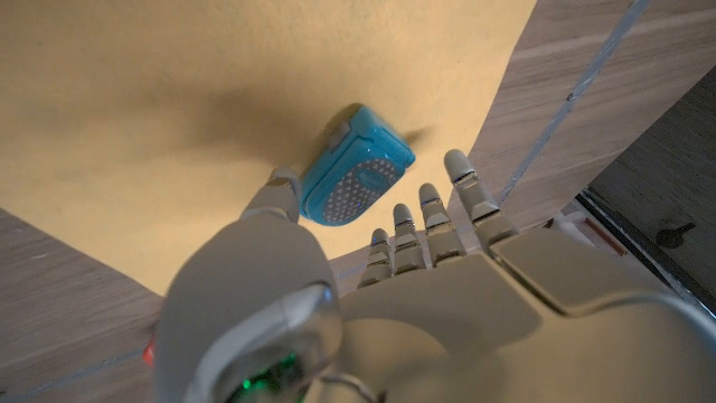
(1) How far does pixel column 340, row 99 lie from the point of view of this shot? (Unit: centimeters) Number only.
Solution: 15.0
(2) What depth would a depth sensor at the camera report for the point at pixel column 355, row 183? (Unit: centimeters) Number only.
Solution: 16.6
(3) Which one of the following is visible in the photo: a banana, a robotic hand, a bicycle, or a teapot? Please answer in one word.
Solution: Hand
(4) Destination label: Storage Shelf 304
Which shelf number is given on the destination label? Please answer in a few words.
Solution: Storage Shelf 304
(5) Calculate the distance from pixel column 283, row 113 to the point at pixel column 355, row 183. (Unit: centimeters) Number only.
Solution: 5.8
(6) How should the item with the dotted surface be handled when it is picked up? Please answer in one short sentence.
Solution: It should be grasped gently but securely by its opposite sides.
(7) I need to know: is pixel column 232, row 130 nearer the camera than pixel column 248, row 175 is?
Solution: yes
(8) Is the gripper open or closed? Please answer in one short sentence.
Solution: The gripper is open, with its fingers extended.
